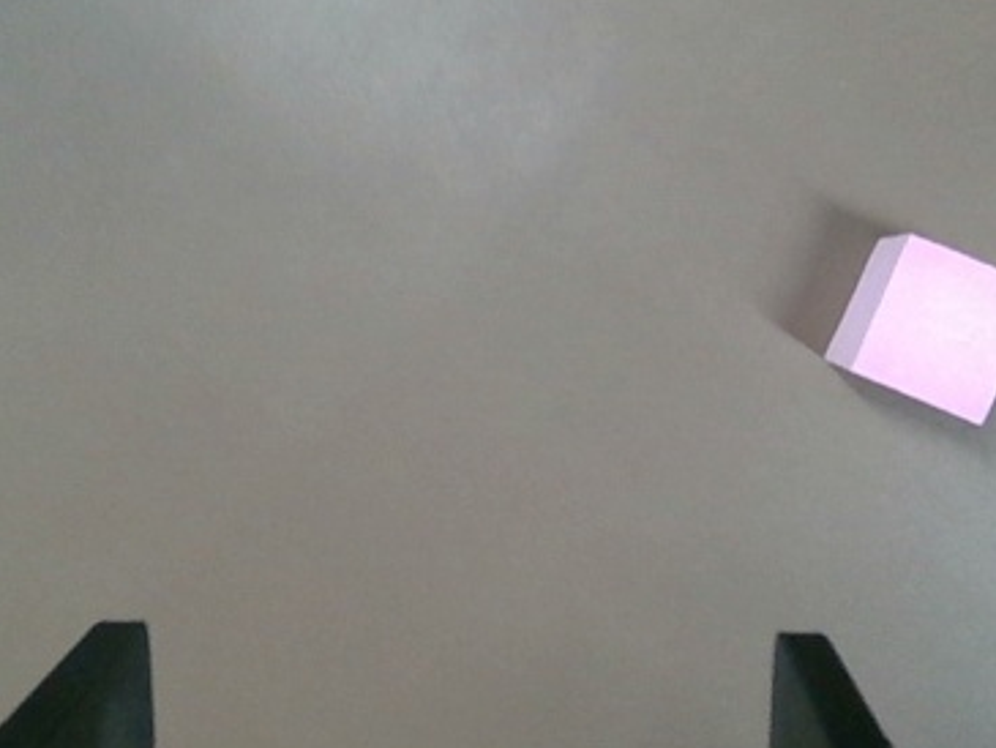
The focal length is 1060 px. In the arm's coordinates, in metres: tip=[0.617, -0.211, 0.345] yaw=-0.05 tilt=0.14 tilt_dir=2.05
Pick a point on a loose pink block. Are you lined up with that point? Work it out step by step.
Loose pink block: pixel (937, 326)
Spot straight below the gripper: (563, 440)
Offset right in the image ≈ 0.160 m
Offset up in the image ≈ 0.052 m
Image right, in the arm's axes = (cos(yaw), sin(yaw)) = (cos(-0.05), sin(-0.05)) = (0.999, -0.050)
Image up, in the arm's axes = (-sin(yaw), cos(yaw)) = (0.050, 0.999)
Move = offset right * image right + offset up * image up = 0.160 * (0.999, -0.050) + 0.052 * (0.050, 0.999) = (0.162, 0.044) m
Goal = tip + move = (0.617, -0.211) + (0.162, 0.044) = (0.779, -0.167) m
Length of the move = sqrt(0.162^2 + 0.044^2) = 0.168 m
Lined up (within 0.02 m)? 0.168 >= 0.02, so no
